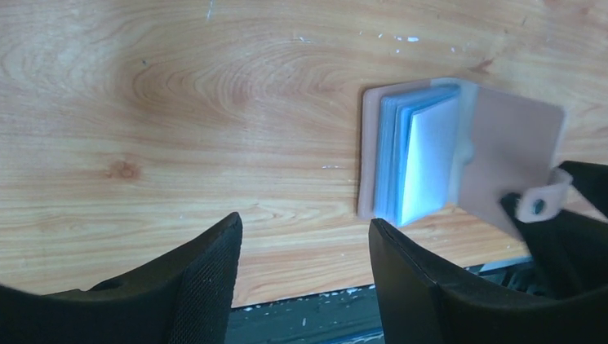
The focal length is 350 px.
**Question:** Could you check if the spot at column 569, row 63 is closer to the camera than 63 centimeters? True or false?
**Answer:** true

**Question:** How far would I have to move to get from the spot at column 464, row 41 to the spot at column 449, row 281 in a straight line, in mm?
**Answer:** 228 millimeters

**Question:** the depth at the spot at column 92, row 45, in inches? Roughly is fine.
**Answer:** 7 inches

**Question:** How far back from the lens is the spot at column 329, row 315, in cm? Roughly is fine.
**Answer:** 32 centimeters

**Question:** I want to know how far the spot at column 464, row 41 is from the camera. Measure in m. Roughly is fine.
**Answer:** 0.26 meters

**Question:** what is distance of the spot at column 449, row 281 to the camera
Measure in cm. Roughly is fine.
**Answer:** 8 centimeters

